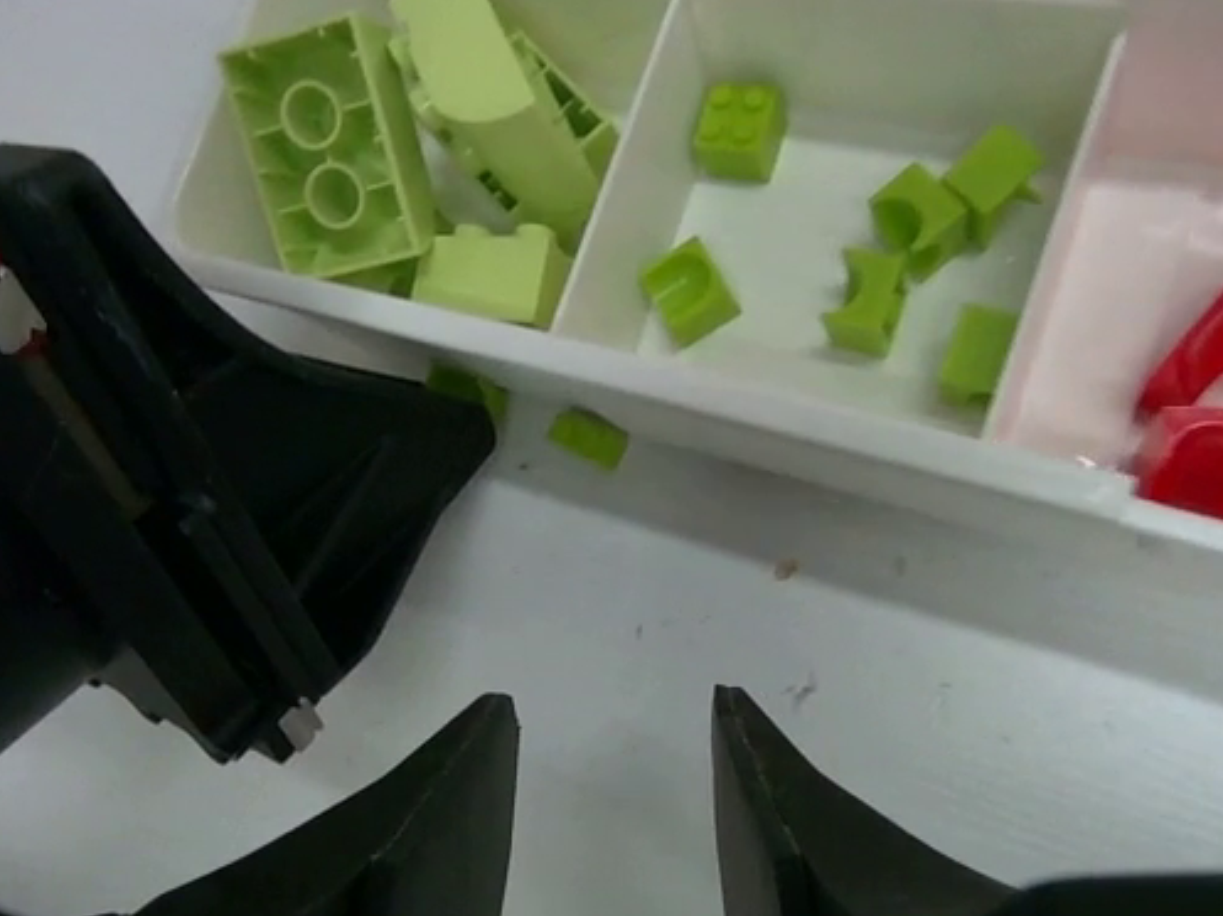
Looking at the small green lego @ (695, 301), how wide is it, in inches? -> 0.6 in
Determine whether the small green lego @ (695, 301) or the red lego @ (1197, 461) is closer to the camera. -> The red lego
